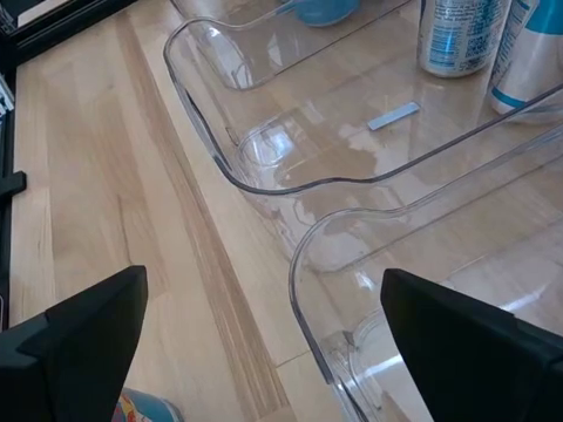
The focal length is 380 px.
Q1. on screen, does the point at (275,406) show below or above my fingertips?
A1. The point at (275,406) appears below the fingertips in the image.

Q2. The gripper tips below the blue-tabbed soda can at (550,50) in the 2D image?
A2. Yes.

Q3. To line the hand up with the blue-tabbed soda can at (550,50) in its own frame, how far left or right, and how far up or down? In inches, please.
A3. The alignment correction needed for the blue-tabbed soda can at (550,50) in the end effector's frame is 6.4 inches right and 2.6 inches up.

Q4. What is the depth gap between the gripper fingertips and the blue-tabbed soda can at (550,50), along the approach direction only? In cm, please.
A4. Something like 12.7 centimetres.

